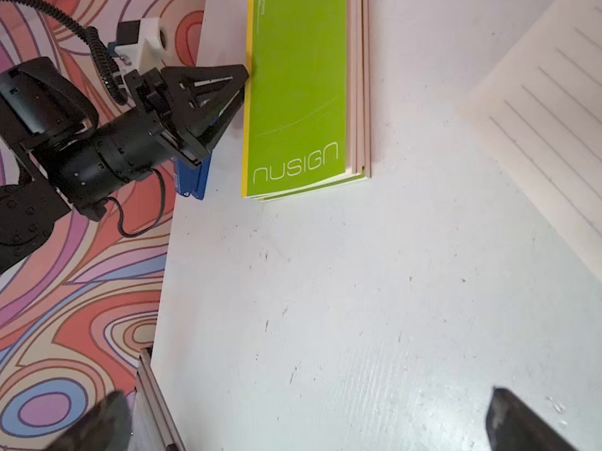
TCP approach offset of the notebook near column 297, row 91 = 261 millimetres
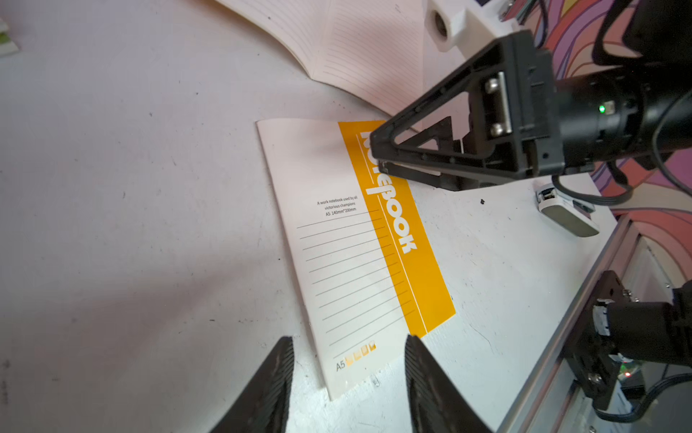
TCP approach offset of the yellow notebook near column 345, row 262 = 99 millimetres
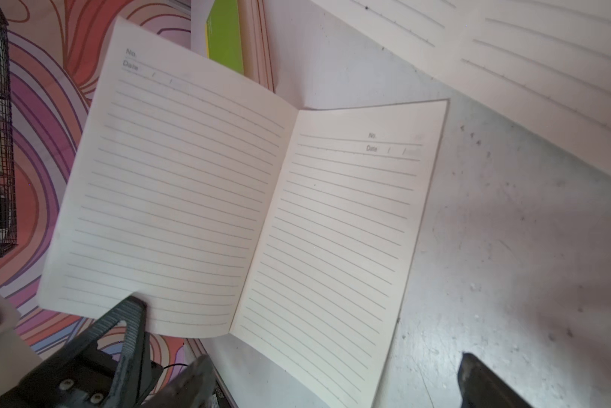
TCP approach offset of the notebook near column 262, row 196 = 169 millimetres
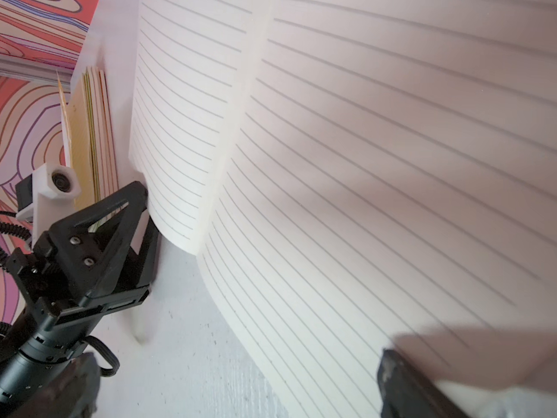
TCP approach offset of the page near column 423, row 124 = 26 millimetres
